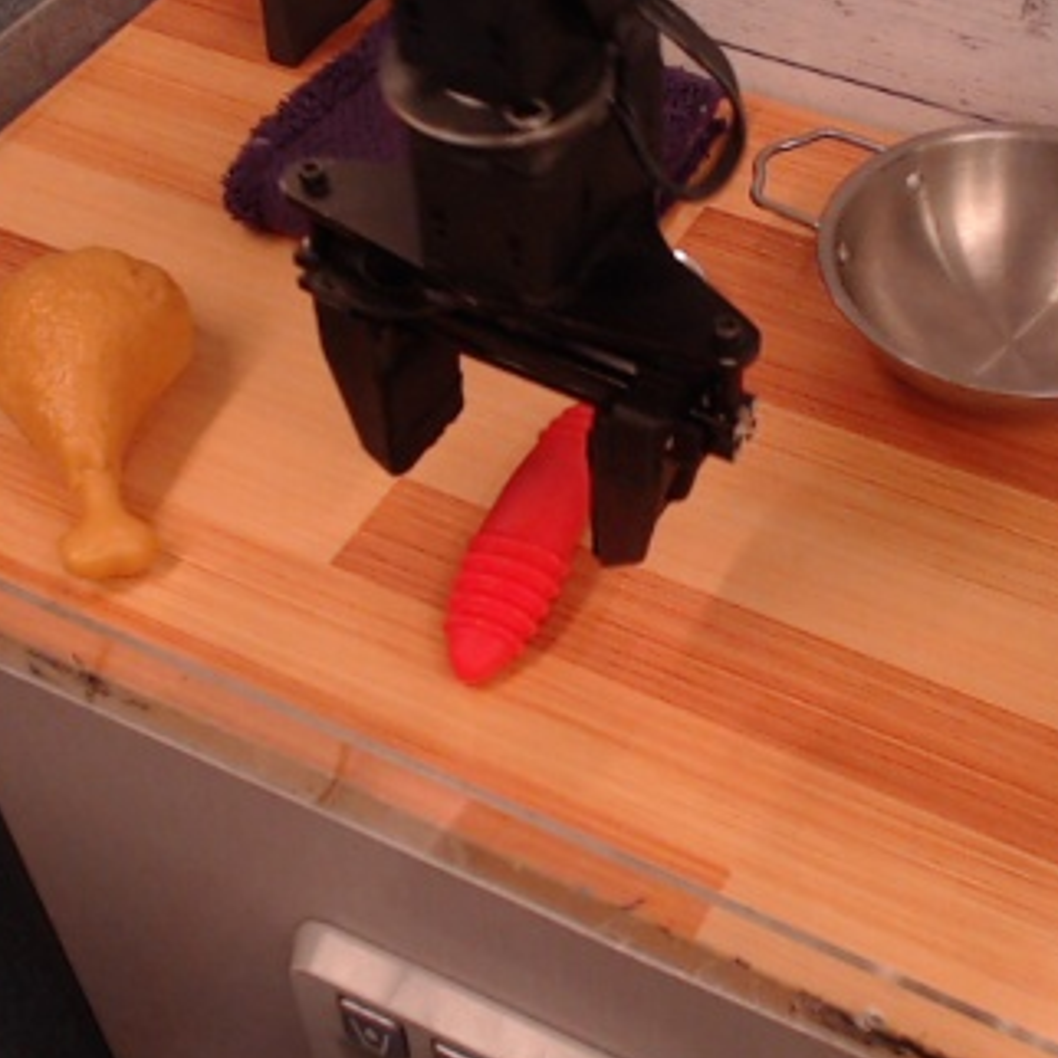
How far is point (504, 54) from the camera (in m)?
0.328
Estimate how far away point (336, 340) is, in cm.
40.4
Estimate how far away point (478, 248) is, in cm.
36.6
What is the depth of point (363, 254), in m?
0.395
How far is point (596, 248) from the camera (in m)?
0.380
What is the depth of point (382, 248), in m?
0.384
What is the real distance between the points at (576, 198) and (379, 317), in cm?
5.7
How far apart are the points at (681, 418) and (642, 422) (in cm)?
1.1
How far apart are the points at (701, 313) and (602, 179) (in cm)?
3.1
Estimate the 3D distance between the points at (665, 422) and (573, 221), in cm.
4.1
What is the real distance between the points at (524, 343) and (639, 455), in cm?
3.3
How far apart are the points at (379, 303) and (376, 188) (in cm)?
2.3
